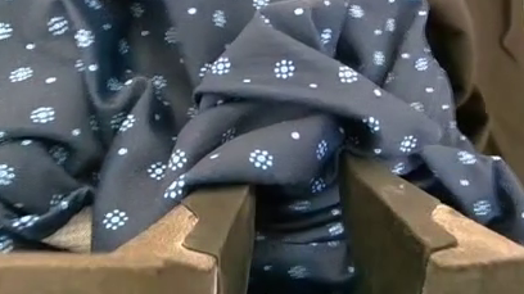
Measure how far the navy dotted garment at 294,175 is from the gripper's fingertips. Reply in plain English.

Straight-line range from the fingertips to the navy dotted garment at 294,175: 0.8 inches.

